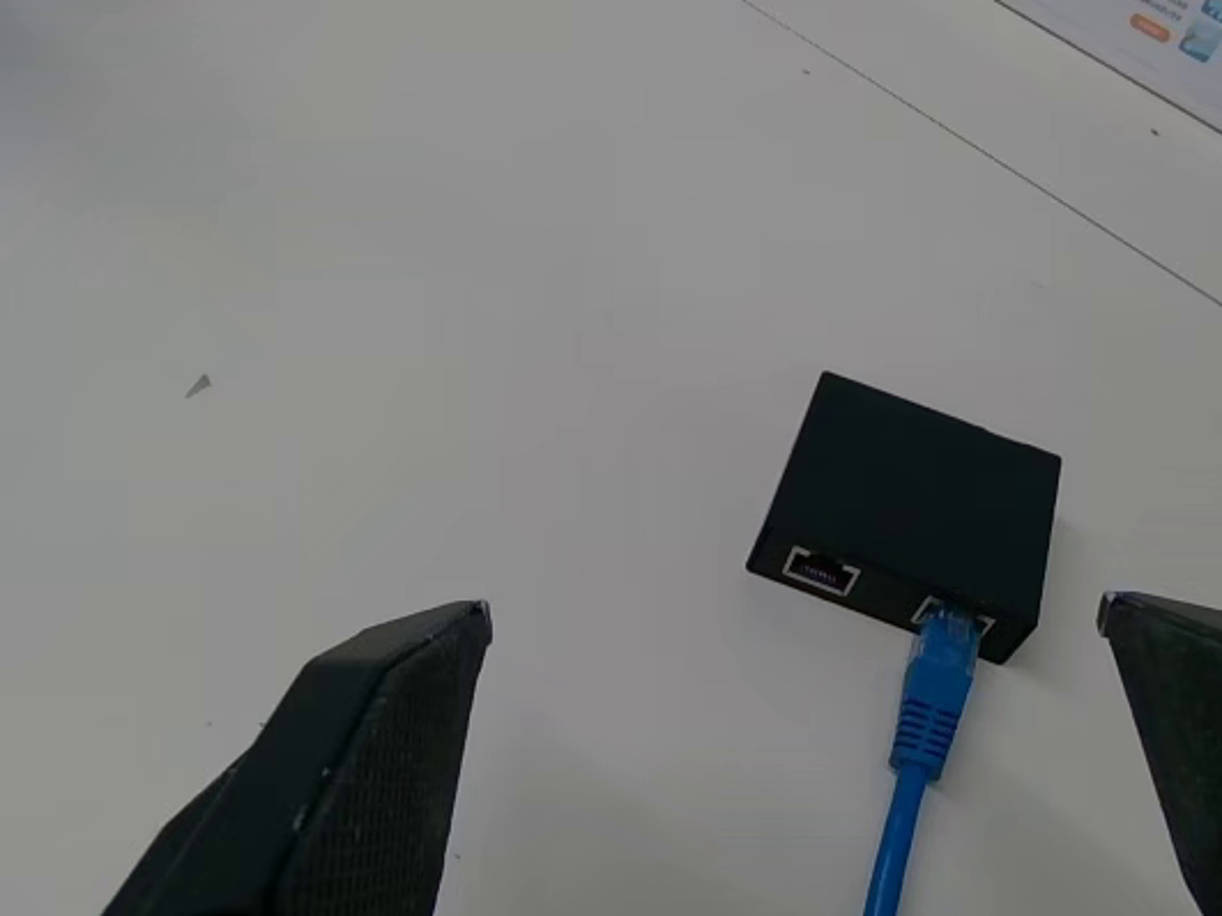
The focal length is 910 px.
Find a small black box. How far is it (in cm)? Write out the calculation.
Location: (905, 509)
Edges: (785, 469), (1044, 565)
Size in pixels = sqrt((1044 - 785)^2 + (565 - 469)^2) = 276 px
Real size ≈ 5.4 cm
Distance from the camera = focal length * real size / size in pixels = 910 * 5.4 / 276 = 17.8 cm
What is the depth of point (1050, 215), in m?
0.288
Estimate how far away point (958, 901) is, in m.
0.162
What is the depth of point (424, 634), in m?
0.086
